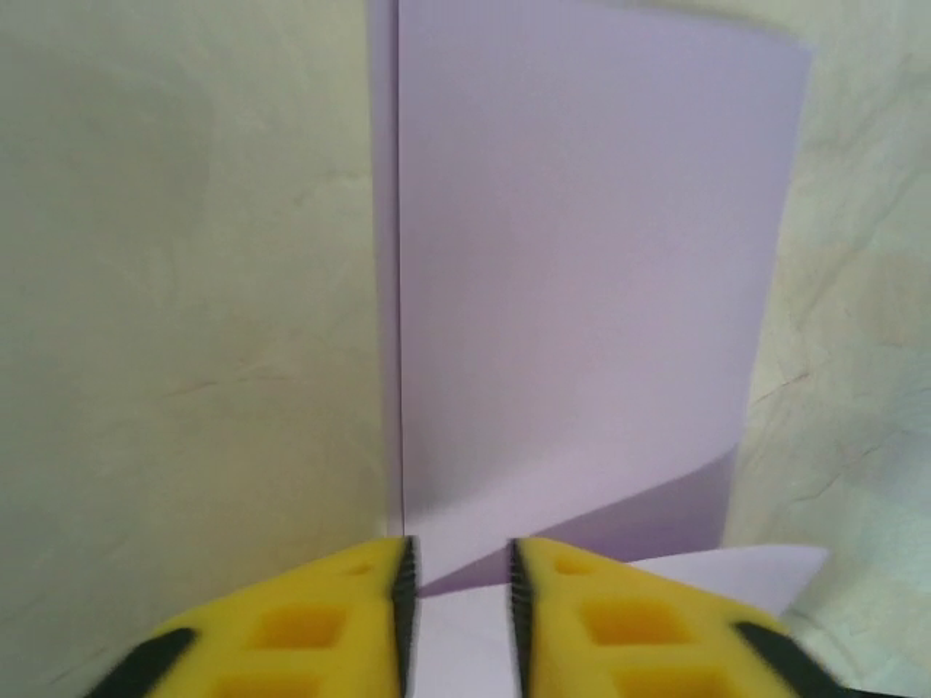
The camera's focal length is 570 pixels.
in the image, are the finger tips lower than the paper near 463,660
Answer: No
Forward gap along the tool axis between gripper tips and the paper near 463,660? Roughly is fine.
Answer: 1 cm
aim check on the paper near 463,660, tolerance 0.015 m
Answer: No
